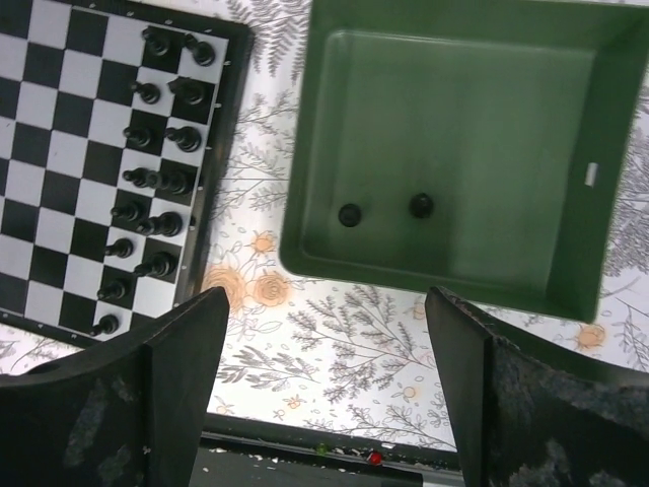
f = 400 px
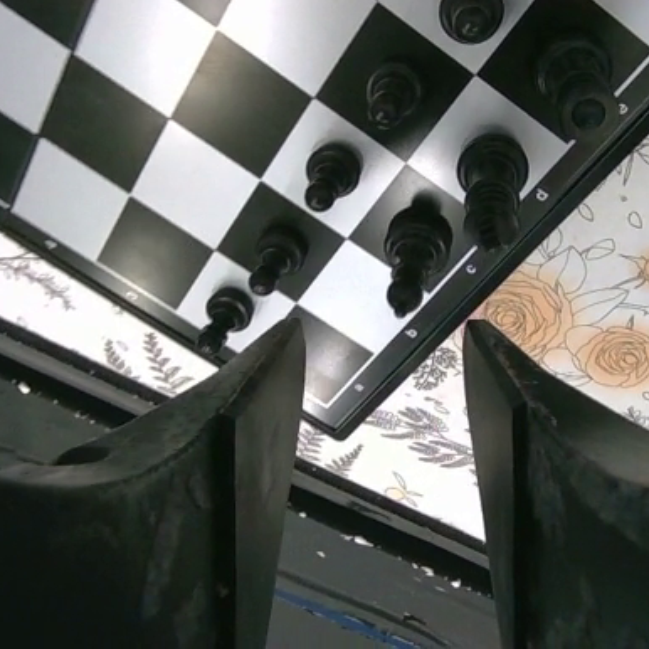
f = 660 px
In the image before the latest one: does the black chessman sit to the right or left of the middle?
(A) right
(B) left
B
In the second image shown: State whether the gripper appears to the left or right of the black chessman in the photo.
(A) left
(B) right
A
